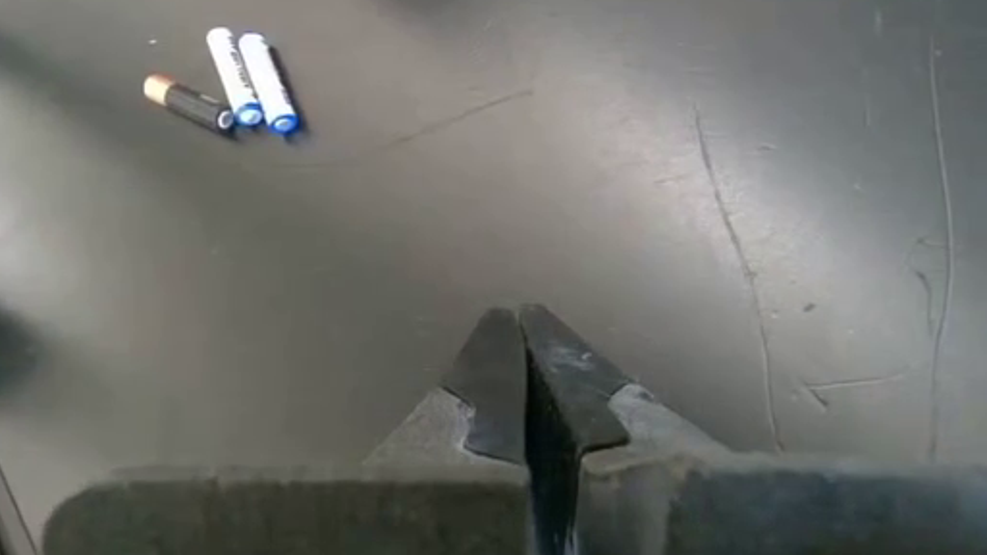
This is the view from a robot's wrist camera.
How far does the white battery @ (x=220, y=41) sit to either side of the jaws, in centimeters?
Left 9.7 centimeters.
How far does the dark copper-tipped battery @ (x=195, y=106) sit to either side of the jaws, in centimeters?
Left 10.5 centimeters.
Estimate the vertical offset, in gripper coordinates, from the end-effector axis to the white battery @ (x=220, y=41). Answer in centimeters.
Up 3.9 centimeters.
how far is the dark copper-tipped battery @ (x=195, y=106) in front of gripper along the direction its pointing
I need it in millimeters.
About 138 millimeters.
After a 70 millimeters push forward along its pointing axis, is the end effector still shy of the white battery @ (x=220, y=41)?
Yes.
